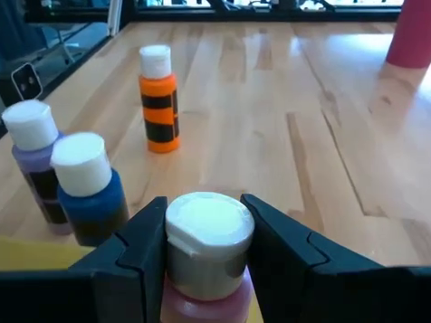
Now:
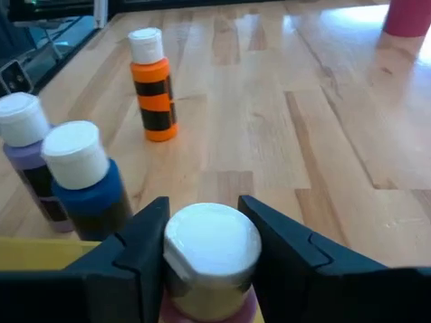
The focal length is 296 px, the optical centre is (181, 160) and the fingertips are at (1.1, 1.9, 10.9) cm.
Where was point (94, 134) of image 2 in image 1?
[101, 146]
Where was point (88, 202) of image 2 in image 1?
[89, 209]
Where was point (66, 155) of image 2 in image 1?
[74, 165]
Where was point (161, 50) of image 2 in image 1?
[169, 66]
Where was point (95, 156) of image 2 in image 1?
[100, 167]
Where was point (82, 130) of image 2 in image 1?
[90, 143]
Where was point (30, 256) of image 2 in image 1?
[31, 257]
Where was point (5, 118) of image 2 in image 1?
[18, 123]
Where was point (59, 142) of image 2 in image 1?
[68, 152]
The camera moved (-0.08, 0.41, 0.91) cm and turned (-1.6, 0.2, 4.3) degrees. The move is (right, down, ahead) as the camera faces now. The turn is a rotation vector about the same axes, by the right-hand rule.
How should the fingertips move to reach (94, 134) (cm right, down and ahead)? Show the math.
Match in image 1: (101, 146)
Lens distortion: small
Without the rotation = (101, 146) rotated by (1.6, -0.2, -4.3) degrees = (99, 144)
Parallax in y = 144 - 134 = 10 px
Pixels from centre = 144 - 160 = -16 px
Depth = (focal length × move down - pixels from centre × move ahead) / parallax = (296 × 0.41 - (-16) × 0.91) / 10 = (121.36 - (-14.56)) / 10 = 135.92 / 10 = 13.6 cm
Right of the camera = (x - centre x) × depth / focal length = (94 - 181) × 13.6 / 296 = -4.0 cm
Down from the camera = (y - centre y) × depth / focal length = (134 - 160) × 13.6 / 296 = -1.2 cm
From the fingertips = (right, down, depth) - fingertips = (-4.0, -1.2, 13.6) - (1.1, 1.9, 10.9) = (-5.1, -3.1, 2.7) cm
Is that point where the fingertips would close? no
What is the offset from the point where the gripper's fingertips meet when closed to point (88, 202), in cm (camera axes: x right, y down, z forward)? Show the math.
Match in image 1: (89, 209)
Lens distortion: small
Without the rotation = (89, 209) rotated by (1.6, -0.2, -4.3) degrees = (92, 207)
Parallax in y = 207 - 202 = 5 px, too small to triangulate
Depth ≈ 13.8 cm
Right of the camera = (x - centre x) × depth / focal length = (88 - 181) × 13.8 / 296 = -4.3 cm
Down from the camera = (y - centre y) × depth / focal length = (202 - 160) × 13.8 / 296 = 2.0 cm
From the fingertips = (right, down, depth) - fingertips = (-4.3, 2.0, 13.8) - (1.1, 1.9, 10.9) = (-5.4, 0.1, 2.9) cm
Is that point where the fingertips would close? no
